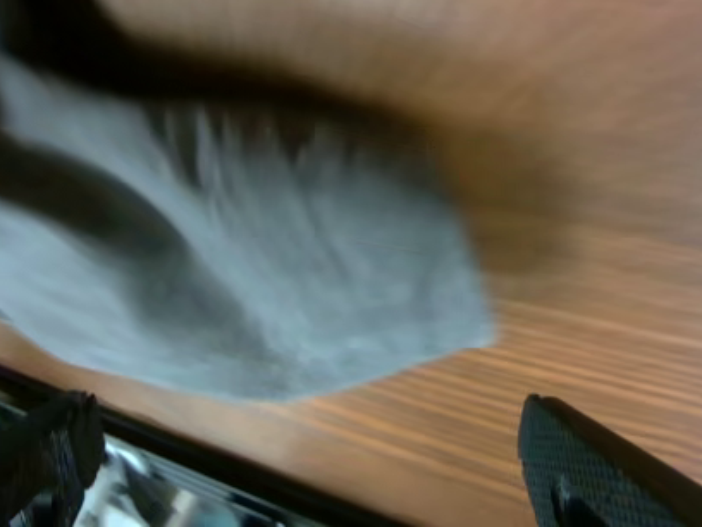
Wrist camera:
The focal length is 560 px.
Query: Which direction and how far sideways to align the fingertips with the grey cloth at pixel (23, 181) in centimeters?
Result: Best guess: 10 cm to the left.
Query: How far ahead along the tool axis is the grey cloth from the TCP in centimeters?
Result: 10 cm along the approach axis.
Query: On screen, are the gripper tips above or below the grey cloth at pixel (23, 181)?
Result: The gripper tips appear below the grey cloth at pixel (23, 181) in the image.
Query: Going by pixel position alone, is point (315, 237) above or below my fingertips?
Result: Point (315, 237) appears above the fingertips in the shot.
